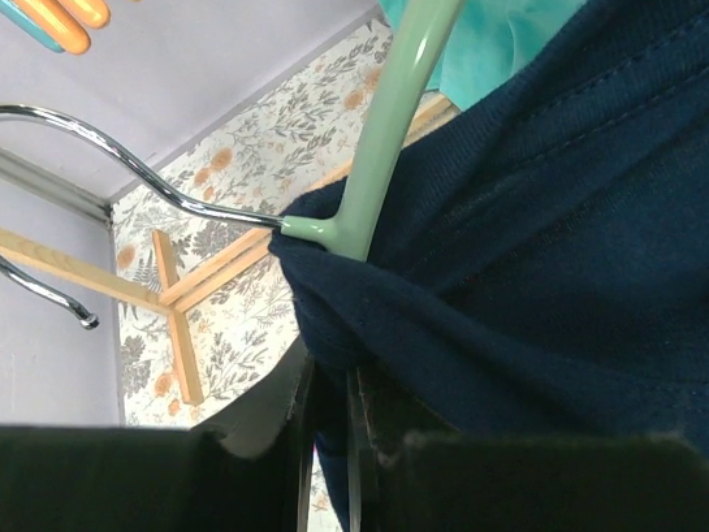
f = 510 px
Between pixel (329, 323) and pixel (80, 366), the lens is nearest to pixel (329, 323).
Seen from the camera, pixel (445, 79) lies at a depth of 0.548 meters.
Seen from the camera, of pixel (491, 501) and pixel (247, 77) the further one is pixel (247, 77).
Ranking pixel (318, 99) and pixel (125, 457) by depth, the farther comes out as pixel (318, 99).
